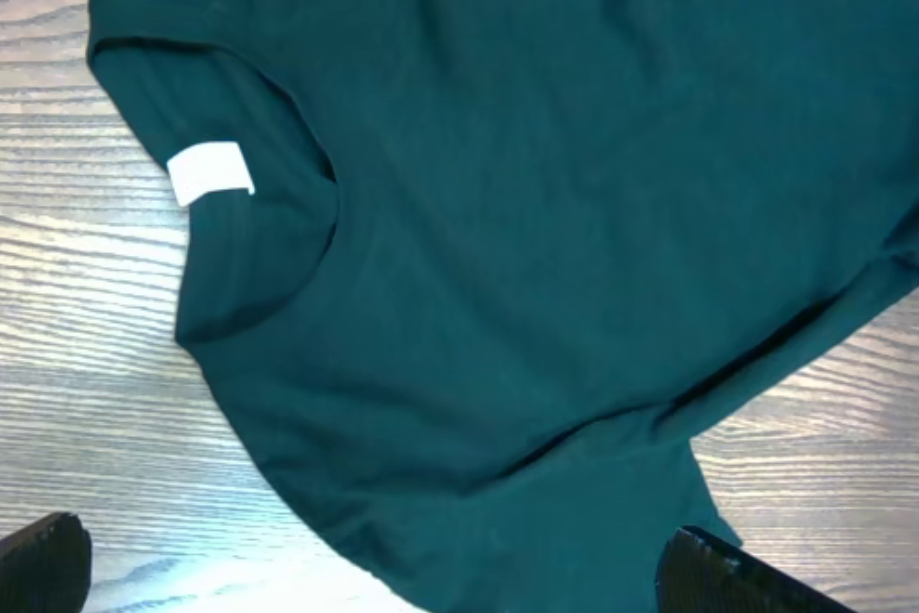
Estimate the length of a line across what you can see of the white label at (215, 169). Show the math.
Actual size: about 3.8 cm
Edge pixels: (171, 180), (245, 163)
Size in the image = sqrt((245 - 171)^2 + (180 - 163)^2) = 76 px
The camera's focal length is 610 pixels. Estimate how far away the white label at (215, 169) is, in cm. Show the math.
Depth = focal length * actual size / size in the image = 610 * 3.8 / 76 = 30.5 cm
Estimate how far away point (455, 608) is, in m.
0.332
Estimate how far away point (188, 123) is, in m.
0.294
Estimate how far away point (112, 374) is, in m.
0.297
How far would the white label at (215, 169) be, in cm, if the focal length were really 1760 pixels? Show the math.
Depth = focal length * actual size / size in the image = 1760 * 3.8 / 76 = 88.0 cm
